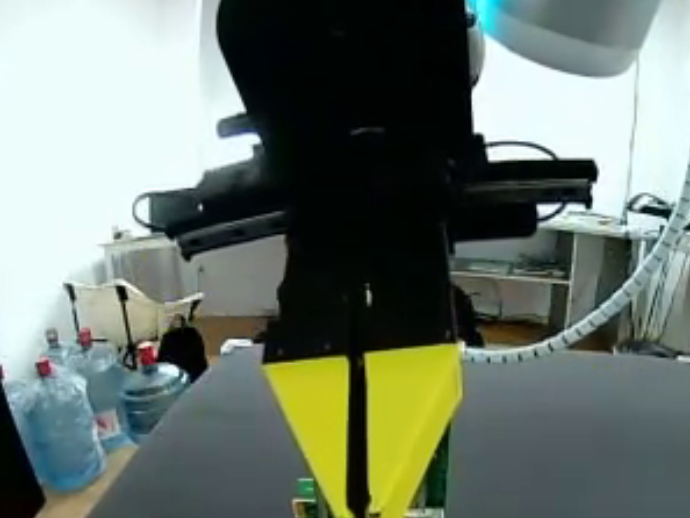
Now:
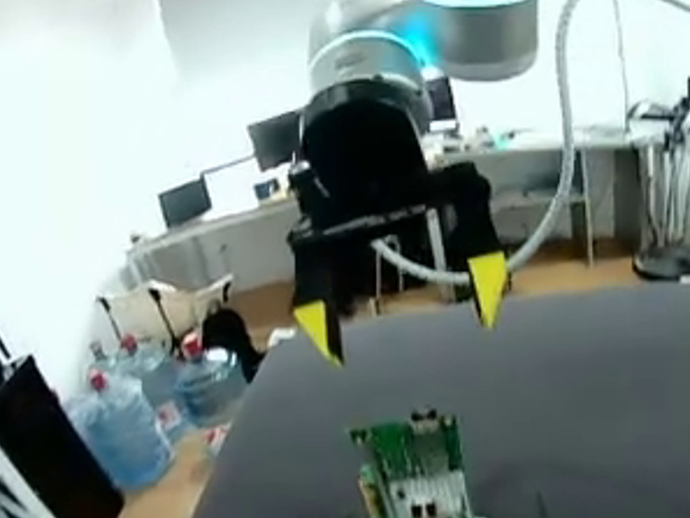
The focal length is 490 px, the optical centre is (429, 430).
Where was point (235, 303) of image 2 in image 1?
[200, 323]
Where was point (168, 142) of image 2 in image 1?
[172, 148]
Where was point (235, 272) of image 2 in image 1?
[206, 294]
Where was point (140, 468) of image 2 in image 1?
[67, 471]
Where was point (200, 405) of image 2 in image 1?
[142, 418]
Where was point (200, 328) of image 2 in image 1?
[159, 341]
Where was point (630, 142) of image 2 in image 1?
[625, 233]
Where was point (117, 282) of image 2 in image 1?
[88, 274]
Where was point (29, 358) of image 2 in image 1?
out of view
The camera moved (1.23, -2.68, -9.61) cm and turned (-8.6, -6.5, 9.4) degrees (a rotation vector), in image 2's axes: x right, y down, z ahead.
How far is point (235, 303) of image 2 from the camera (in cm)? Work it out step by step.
Match in image 1: (200, 323)
Lens distortion: too large to triangulate
Estimated depth ≈ 310.1 cm
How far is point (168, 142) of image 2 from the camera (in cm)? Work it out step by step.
Match in image 1: (172, 148)
Lens distortion: too large to triangulate
Estimated depth ≈ 247.9 cm
